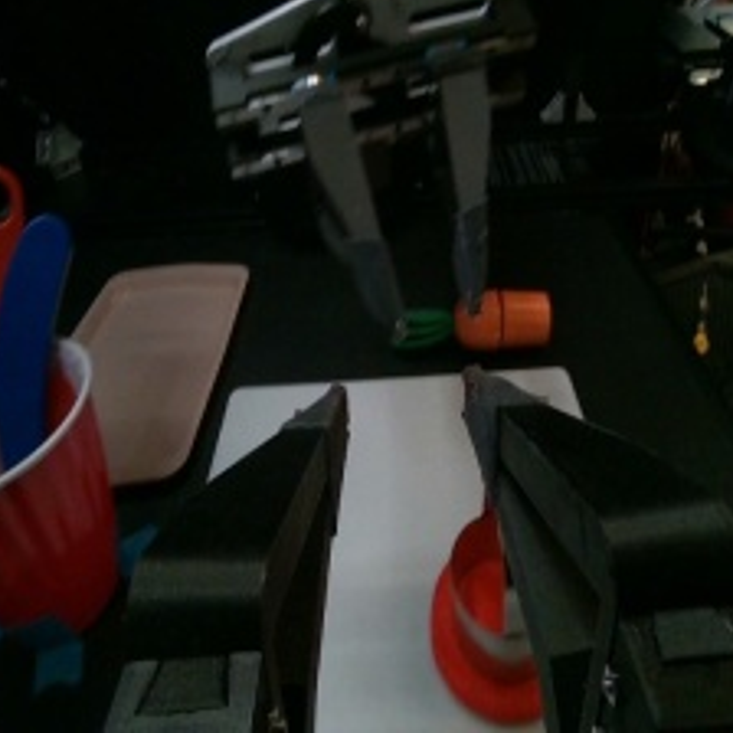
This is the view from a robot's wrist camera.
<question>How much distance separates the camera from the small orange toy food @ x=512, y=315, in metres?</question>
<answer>That's 0.399 m.</answer>
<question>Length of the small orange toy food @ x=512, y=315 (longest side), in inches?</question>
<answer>Around 2.9 in, longest side.</answer>
